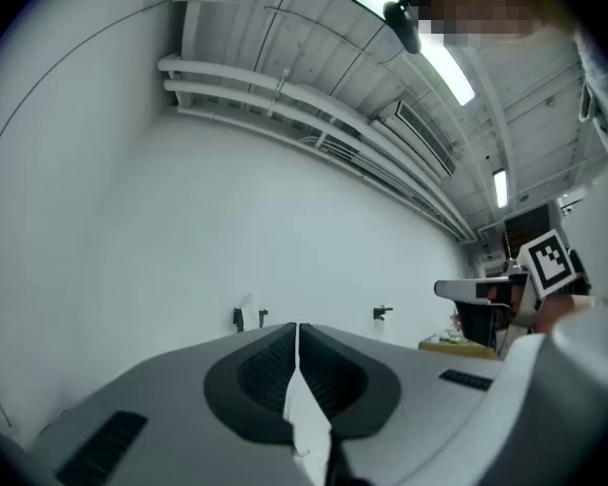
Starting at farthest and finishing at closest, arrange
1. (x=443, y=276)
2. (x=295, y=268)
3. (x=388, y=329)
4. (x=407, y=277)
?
1. (x=443, y=276)
2. (x=407, y=277)
3. (x=388, y=329)
4. (x=295, y=268)

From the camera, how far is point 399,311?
143.1cm

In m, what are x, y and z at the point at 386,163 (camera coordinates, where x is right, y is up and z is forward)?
(0.835, 0.802, 1.435)

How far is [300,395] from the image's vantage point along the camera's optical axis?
794 millimetres

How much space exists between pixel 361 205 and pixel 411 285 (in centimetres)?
110.4

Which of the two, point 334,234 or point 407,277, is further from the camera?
point 407,277

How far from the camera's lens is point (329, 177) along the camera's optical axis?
1.448m

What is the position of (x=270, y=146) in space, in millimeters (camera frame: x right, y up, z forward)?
(-282, 838, 1234)

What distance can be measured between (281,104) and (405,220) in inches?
76.17

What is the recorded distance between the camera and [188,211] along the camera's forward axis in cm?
81.2

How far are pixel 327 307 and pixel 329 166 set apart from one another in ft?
4.268

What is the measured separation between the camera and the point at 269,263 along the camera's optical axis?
3.177 ft

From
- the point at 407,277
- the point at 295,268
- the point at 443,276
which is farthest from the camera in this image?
the point at 443,276

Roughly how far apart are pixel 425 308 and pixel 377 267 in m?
1.094

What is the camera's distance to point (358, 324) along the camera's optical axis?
1160 mm

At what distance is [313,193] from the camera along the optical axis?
1.295m

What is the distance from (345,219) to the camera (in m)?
1.384

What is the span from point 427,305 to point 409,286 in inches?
21.62

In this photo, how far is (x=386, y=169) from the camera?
1588mm

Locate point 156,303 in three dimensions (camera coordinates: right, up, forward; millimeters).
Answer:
(-768, -312, 610)

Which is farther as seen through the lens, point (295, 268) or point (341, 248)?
point (341, 248)

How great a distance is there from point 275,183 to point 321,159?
0.637 metres
